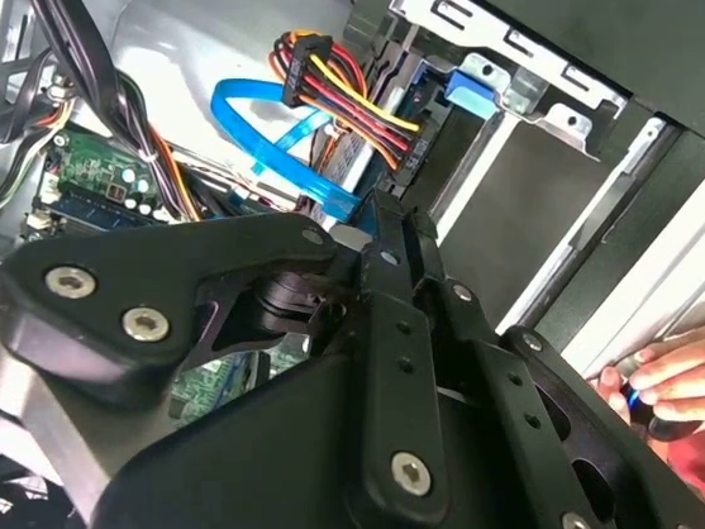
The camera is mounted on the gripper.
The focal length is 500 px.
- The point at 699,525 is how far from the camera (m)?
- That's 0.083 metres.
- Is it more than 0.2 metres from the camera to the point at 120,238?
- No.
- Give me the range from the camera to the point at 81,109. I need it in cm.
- About 29.9 centimetres from the camera.
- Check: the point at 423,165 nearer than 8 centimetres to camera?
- No.
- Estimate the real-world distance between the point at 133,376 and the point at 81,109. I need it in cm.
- Best guess: 28.8 centimetres.
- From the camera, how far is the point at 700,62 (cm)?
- Close to 14.9 centimetres.
